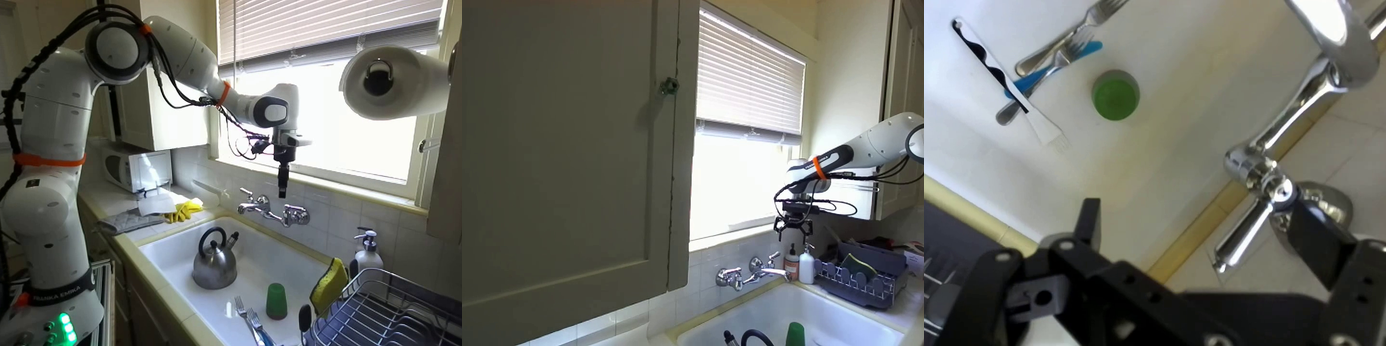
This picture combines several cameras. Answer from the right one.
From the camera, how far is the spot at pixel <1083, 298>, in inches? The distance between the lens and the spot at pixel <1083, 298> is 3.9 inches.
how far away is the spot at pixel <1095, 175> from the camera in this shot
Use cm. The spot at pixel <1095, 175> lies at roughly 61.3 centimetres from the camera.
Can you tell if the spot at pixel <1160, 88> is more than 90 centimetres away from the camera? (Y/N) N
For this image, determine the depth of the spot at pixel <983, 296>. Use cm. The estimated depth of the spot at pixel <983, 296> from the camera is 8.8 centimetres.
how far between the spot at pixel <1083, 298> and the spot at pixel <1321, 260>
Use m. The actual distance between the spot at pixel <1083, 298> and the spot at pixel <1321, 260> is close to 0.092 metres.
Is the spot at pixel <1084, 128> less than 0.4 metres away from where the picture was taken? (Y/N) N
